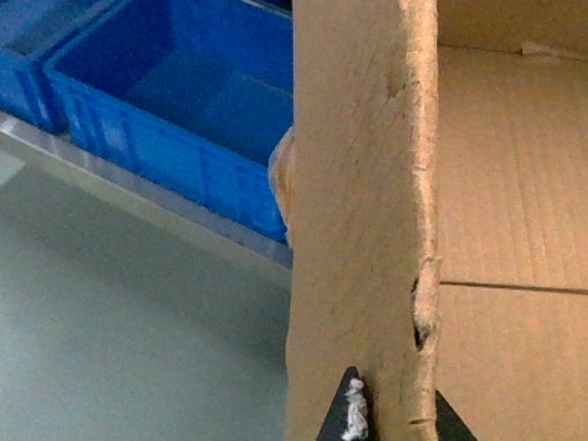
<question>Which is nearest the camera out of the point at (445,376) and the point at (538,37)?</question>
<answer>Comparing the point at (445,376) with the point at (538,37), the nearer to the camera is the point at (445,376).</answer>
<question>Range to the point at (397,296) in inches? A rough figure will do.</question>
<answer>The estimated depth of the point at (397,296) from the camera is 3 in.</answer>
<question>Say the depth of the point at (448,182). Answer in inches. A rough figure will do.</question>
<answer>The z-distance from the camera to the point at (448,182) is 12 in.</answer>
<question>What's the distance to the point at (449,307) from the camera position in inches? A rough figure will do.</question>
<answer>The point at (449,307) sits 11 in from the camera.</answer>
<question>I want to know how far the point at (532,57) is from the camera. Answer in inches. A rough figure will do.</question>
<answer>Seen from the camera, the point at (532,57) lies at a depth of 14 in.</answer>
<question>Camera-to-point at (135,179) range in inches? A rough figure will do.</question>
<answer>Relative to the camera, the point at (135,179) sits at a depth of 39 in.</answer>
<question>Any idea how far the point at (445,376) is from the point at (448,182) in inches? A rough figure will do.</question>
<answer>Going straight from the point at (445,376) to the point at (448,182) covers 4 in.</answer>
